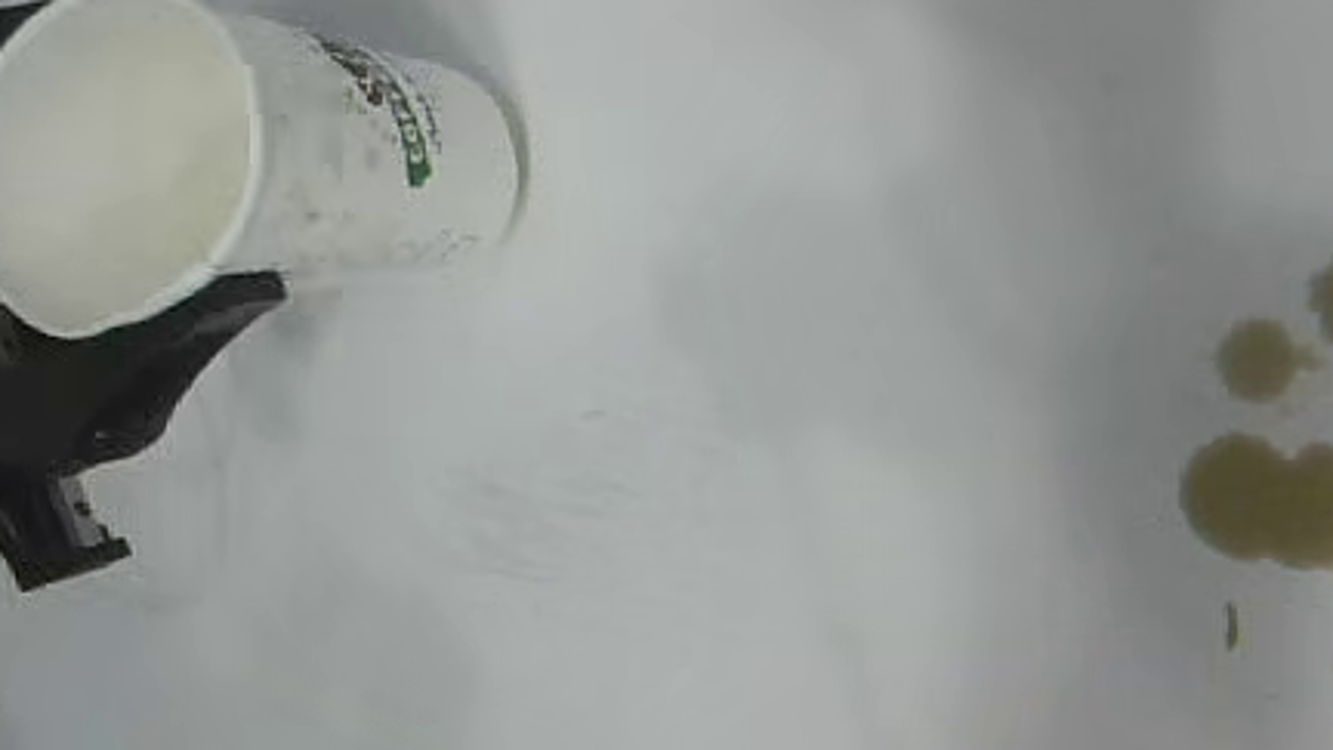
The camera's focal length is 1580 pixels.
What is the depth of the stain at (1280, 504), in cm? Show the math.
Physical size ~ 2.1 cm
Opposite edges: (1273, 559), (1287, 458)
Apparent size = sqrt((1287 - 1273)**2 + (559 - 458)**2) = 102 px
Depth = focal length * physical size / apparent size = 1580 * 2.1 / 102 = 32.5 cm
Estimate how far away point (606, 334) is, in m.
0.43
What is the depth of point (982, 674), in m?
0.37
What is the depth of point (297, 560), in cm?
51.1
